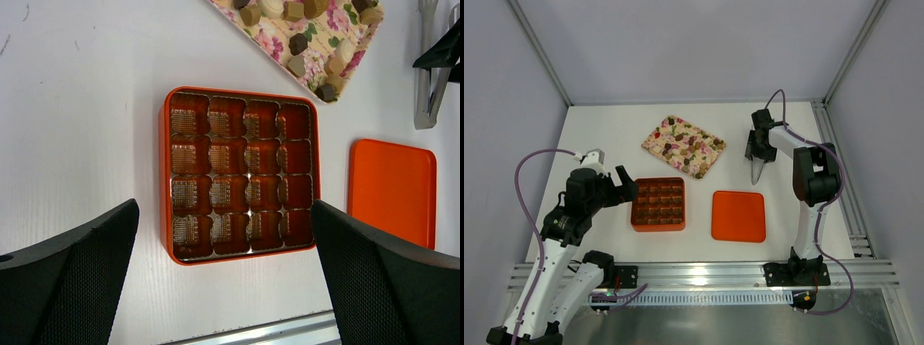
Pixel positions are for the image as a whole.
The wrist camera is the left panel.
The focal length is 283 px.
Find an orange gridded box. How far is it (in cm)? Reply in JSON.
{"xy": [166, 173], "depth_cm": 27.8}
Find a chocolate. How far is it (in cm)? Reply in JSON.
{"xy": [298, 43], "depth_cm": 37.9}
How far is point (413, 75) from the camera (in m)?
0.48
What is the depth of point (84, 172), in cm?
29.6
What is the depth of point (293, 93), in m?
0.39
